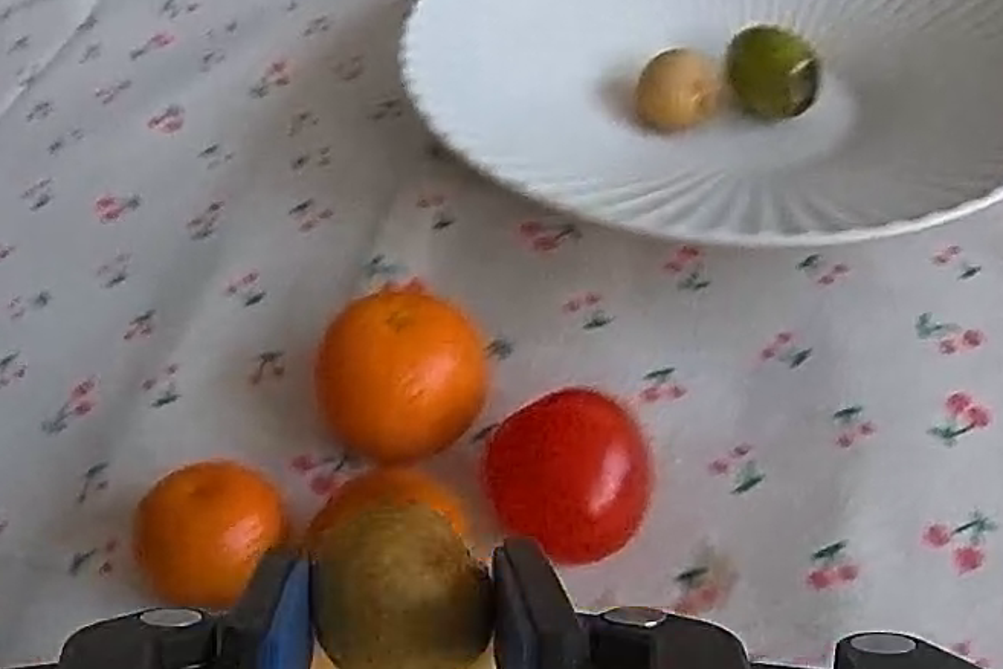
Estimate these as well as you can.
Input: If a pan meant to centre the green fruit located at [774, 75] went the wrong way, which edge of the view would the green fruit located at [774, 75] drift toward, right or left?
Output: right
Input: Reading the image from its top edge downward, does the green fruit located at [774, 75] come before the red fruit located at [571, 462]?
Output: yes
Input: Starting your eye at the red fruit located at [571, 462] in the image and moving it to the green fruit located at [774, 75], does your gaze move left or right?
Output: right
